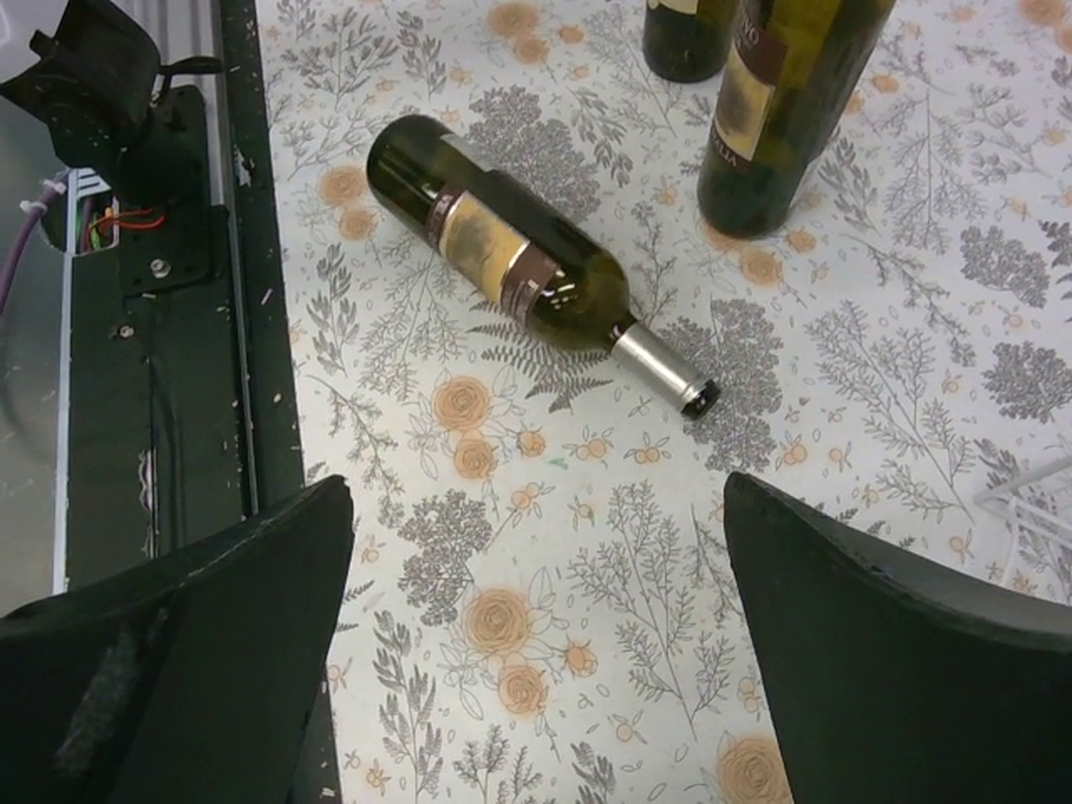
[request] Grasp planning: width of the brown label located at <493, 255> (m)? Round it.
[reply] 0.04 meters.
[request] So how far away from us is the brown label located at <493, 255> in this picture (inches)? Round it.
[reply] 16 inches.
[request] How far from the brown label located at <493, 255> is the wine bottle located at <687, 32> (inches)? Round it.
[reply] 10 inches.
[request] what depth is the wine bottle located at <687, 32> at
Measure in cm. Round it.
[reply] 50 centimeters.
